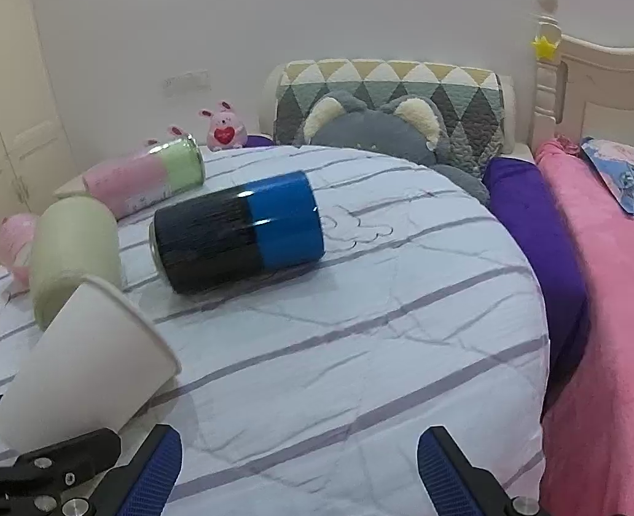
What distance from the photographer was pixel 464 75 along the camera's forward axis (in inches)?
37.36

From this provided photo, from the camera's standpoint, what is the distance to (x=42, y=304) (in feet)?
0.634

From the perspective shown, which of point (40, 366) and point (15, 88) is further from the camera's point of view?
point (15, 88)

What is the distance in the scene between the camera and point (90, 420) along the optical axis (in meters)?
0.140

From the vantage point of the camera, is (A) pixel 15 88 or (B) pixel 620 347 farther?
(A) pixel 15 88

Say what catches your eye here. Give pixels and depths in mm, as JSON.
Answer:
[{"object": "cup", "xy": [90, 367], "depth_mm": 142}]

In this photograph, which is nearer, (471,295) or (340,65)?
(471,295)

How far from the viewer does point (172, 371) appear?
0.552 ft

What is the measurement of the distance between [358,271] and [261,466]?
150mm

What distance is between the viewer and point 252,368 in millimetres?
191

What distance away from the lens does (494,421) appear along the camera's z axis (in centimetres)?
15.6

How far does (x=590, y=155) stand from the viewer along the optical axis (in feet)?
2.769

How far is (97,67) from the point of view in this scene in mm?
1432

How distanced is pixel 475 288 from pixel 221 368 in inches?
6.53

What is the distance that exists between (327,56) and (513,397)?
124.3cm

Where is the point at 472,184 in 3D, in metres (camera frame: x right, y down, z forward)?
(0.351, -0.178, 0.808)

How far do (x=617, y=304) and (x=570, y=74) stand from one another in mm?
815

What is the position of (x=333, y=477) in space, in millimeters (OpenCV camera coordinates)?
(8, 89, 136)
